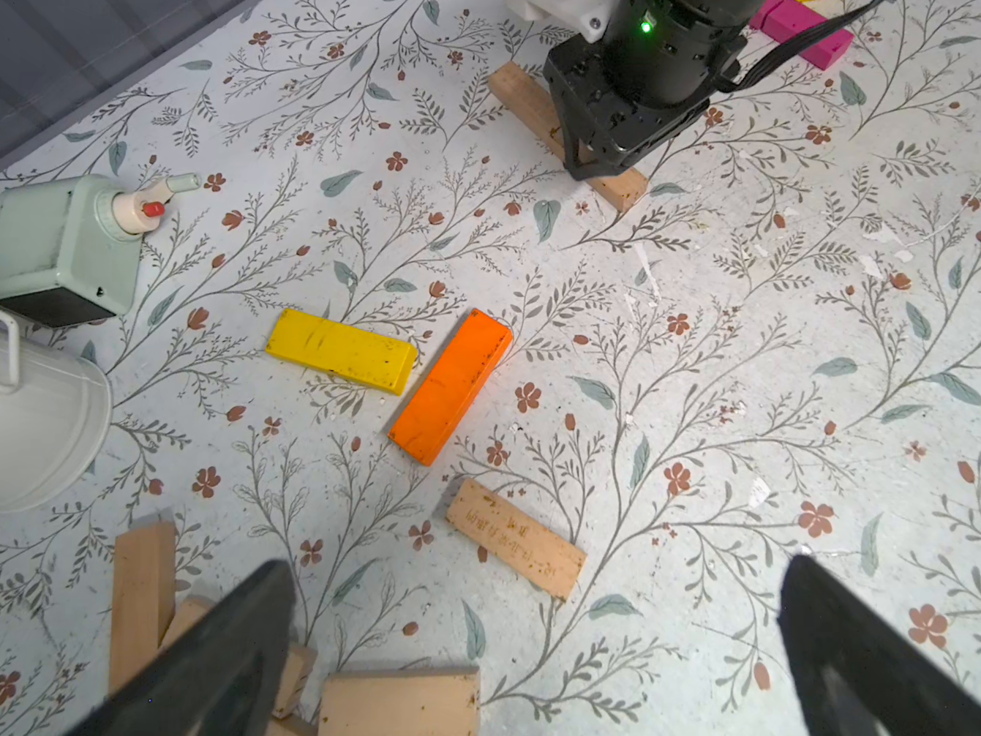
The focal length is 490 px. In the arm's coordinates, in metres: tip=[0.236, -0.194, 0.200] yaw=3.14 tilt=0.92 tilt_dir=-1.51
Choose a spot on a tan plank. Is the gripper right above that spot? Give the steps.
Tan plank: pixel (545, 558)
Spot straight below the gripper: (559, 566)
Error right in the picture ~ -0.007 m
Error up in the picture ~ 0.003 m
Picture right, in the arm's axes = (cos(yaw), sin(yaw)) = (cos(3.14), sin(3.14)) = (-1.000, 0.002)
Picture up, in the arm's axes = (-sin(yaw), cos(yaw)) = (-0.002, -1.000)
Move = error right * picture right + error up * picture up = -0.007 * (-1.000, 0.002) + 0.003 * (-0.002, -1.000) = (0.007, -0.003) m
Target = tip + move = (0.236, -0.194) + (0.007, -0.003) = (0.243, -0.197) m
Distance to move = sqrt(0.007**2 + (-0.003)**2) = 0.008 m
Lined up (within 0.02 m)? 0.008 < 0.02, so yes
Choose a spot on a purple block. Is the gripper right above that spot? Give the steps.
Purple block: pixel (789, 16)
Spot straight below the gripper: (559, 566)
Error right in the picture ~ 0.188 m
Error up in the picture ~ 0.357 m
Picture right, in the arm's axes = (cos(yaw), sin(yaw)) = (cos(3.14), sin(3.14)) = (-1.000, 0.002)
Picture up, in the arm's axes = (-sin(yaw), cos(yaw)) = (-0.002, -1.000)
Move = error right * picture right + error up * picture up = 0.188 * (-1.000, 0.002) + 0.357 * (-0.002, -1.000) = (-0.189, -0.357) m
Target = tip + move = (0.236, -0.194) + (-0.189, -0.357) = (0.047, -0.551) m
Distance to move = sqrt((-0.189)**2 + (-0.357)**2) = 0.404 m
Lined up (within 0.02 m)? 0.404 >= 0.02, so no
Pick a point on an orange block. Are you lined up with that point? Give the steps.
Orange block: pixel (448, 391)
Spot straight below the gripper: (559, 566)
Error right in the picture ~ -0.063 m
Error up in the picture ~ 0.086 m
Picture right, in the arm's axes = (cos(yaw), sin(yaw)) = (cos(3.14), sin(3.14)) = (-1.000, 0.002)
Picture up, in the arm's axes = (-sin(yaw), cos(yaw)) = (-0.002, -1.000)
Move = error right * picture right + error up * picture up = -0.063 * (-1.000, 0.002) + 0.086 * (-0.002, -1.000) = (0.063, -0.086) m
Target = tip + move = (0.236, -0.194) + (0.063, -0.086) = (0.299, -0.280) m
Distance to move = sqrt(0.063**2 + (-0.086)**2) = 0.107 m
Lined up (within 0.02 m)? 0.107 >= 0.02, so no
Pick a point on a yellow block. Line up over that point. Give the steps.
Yellow block: pixel (311, 342)
Spot straight below the gripper: (559, 566)
Error right in the picture ~ -0.150 m
Error up in the picture ~ 0.116 m
Picture right, in the arm's axes = (cos(yaw), sin(yaw)) = (cos(3.14), sin(3.14)) = (-1.000, 0.002)
Picture up, in the arm's axes = (-sin(yaw), cos(yaw)) = (-0.002, -1.000)
Move = error right * picture right + error up * picture up = -0.150 * (-1.000, 0.002) + 0.116 * (-0.002, -1.000) = (0.150, -0.116) m
Target = tip + move = (0.236, -0.194) + (0.150, -0.116) = (0.386, -0.310) m
Distance to move = sqrt(0.150**2 + (-0.116)**2) = 0.190 m
Lined up already (within 0.02 m)? 0.190 >= 0.02, so no
